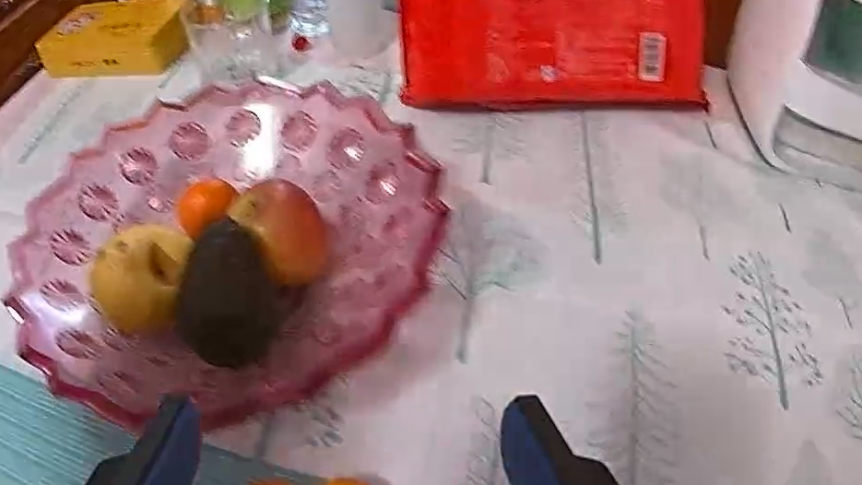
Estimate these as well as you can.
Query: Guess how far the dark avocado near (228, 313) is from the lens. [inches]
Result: 11.4 in
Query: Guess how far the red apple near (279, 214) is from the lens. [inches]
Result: 13.1 in
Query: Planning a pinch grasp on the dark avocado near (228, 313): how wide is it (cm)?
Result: 5.8 cm
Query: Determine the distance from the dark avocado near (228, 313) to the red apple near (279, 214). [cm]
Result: 7.3 cm
